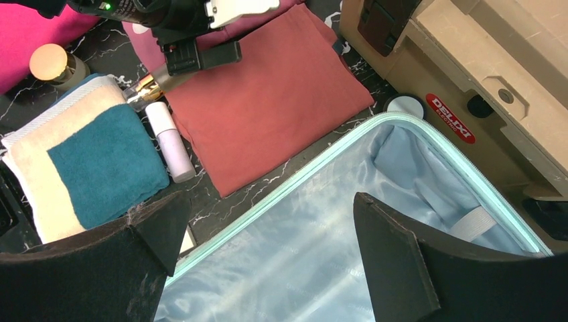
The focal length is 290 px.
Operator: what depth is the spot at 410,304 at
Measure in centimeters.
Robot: 8.5
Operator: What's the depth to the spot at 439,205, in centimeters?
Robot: 35.4
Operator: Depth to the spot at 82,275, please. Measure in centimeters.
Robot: 7.0
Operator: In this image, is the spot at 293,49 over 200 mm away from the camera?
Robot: Yes.
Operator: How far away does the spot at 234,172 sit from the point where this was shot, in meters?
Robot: 0.400
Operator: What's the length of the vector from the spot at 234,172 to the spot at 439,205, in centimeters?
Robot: 26.6
